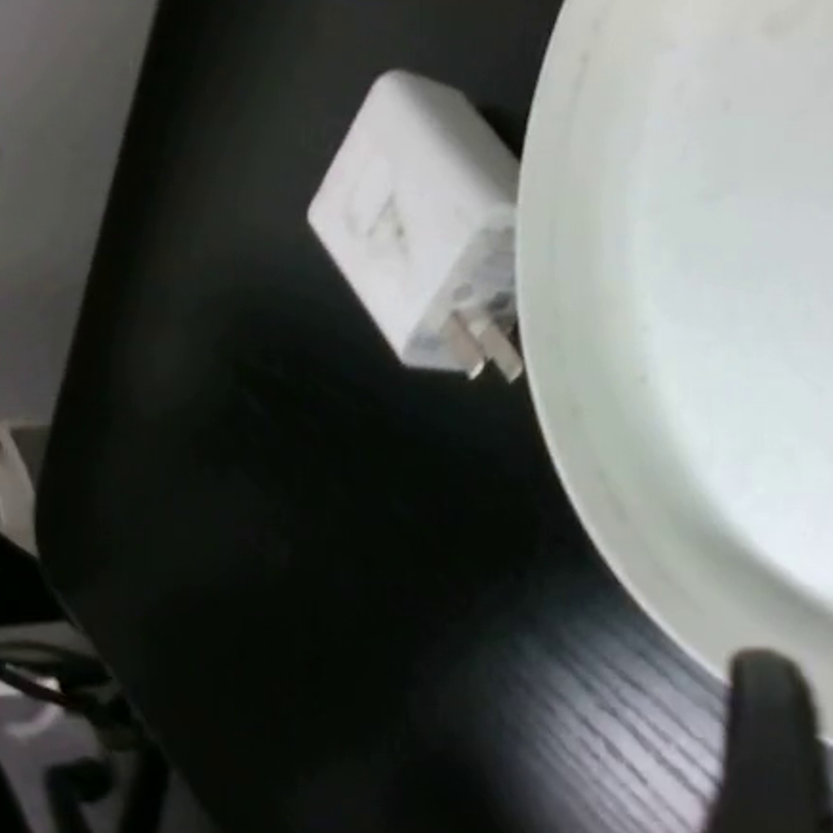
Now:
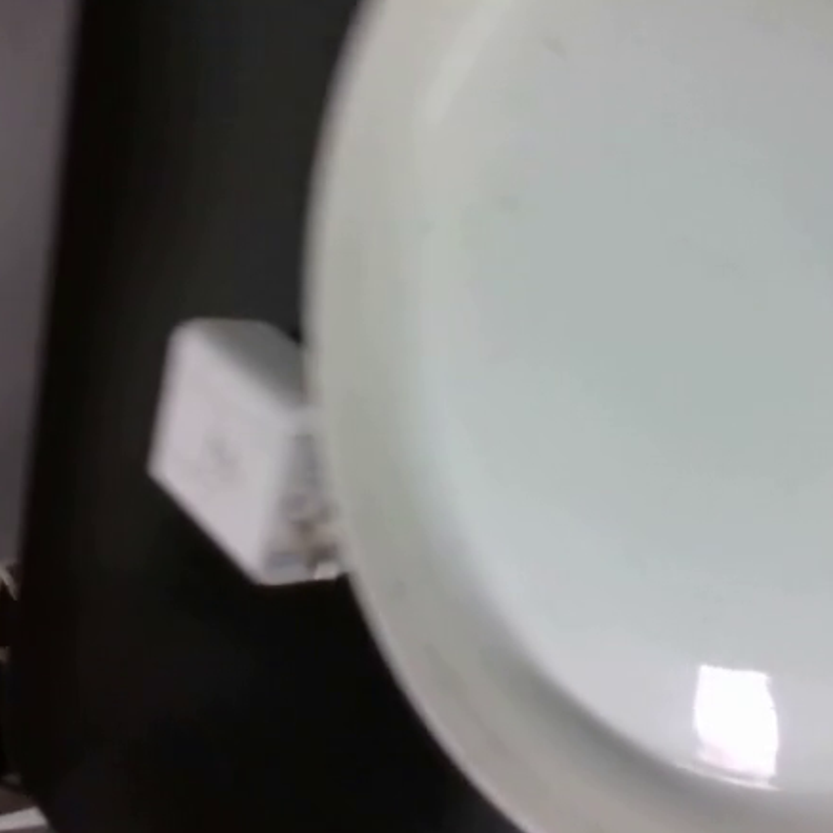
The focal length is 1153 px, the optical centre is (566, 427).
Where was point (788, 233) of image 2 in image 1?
out of view
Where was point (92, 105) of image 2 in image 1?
out of view
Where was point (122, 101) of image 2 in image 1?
out of view
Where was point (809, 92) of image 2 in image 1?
out of view
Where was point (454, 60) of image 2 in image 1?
out of view
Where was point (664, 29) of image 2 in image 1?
out of view
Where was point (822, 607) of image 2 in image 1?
out of view
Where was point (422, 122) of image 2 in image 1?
out of view
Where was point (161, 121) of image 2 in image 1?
out of view
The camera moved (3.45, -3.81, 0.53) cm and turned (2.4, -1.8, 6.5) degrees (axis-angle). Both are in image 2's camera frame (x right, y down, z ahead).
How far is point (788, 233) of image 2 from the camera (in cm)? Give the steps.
In image 1: out of view, so can't triangulate
Depth ≈ 19.8 cm
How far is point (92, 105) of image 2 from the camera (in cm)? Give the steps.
In image 1: out of view, so can't triangulate
Depth ≈ 38.0 cm
